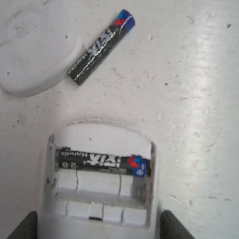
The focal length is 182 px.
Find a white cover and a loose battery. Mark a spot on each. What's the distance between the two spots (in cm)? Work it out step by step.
White cover: pixel (32, 50), depth ≈ 10.3 cm
Loose battery: pixel (100, 48), depth ≈ 9.5 cm
Offset in the image plane ≈ 3.8 cm
Depth offset = 10.3 - 9.5 = 0.8 cm
Straight-line distance = sqrt(offset in the image plane^2 + depth offset^2) = sqrt(3.8^2 + 0.8^2) = 3.9 cm
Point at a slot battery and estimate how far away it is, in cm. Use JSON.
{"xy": [104, 162], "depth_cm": 8.0}
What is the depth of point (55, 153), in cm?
8.4
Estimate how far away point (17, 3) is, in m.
0.105
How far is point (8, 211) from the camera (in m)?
0.106
